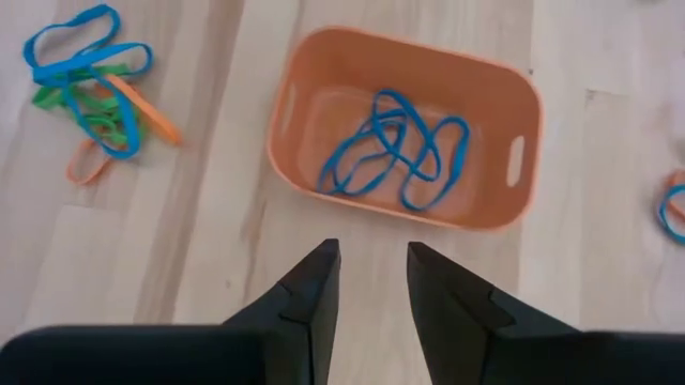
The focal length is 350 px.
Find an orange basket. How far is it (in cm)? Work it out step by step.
Pixel: (348, 63)
Endpoints: (388, 213), (426, 46)
Apparent size = √((426 − 388)² + (213 − 46)²) = 171 px
Real size ≈ 11.1 cm
Distance from the camera = focal length × real size ÷ apparent size = 350 × 11.1 ÷ 171 = 22.7 cm
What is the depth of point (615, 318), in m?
0.246
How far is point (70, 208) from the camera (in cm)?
24.0
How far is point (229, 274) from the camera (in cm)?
23.8
